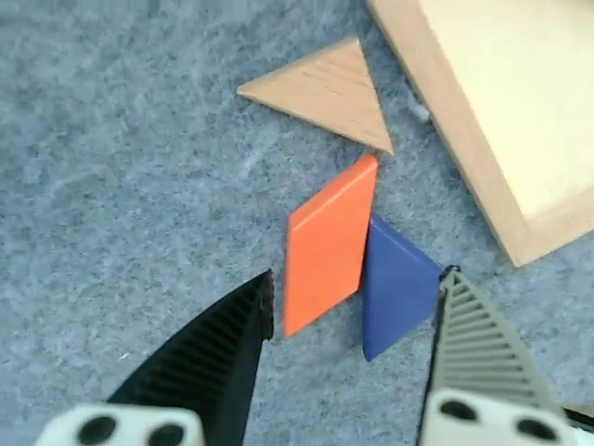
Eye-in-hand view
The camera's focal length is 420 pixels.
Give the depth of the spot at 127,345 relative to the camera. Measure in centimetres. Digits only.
16.4
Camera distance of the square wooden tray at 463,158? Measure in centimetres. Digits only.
12.4
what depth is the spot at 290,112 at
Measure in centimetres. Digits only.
11.4
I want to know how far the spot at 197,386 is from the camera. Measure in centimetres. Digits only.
8.5
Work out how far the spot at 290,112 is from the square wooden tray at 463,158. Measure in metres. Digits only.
0.053
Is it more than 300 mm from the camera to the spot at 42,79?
No.
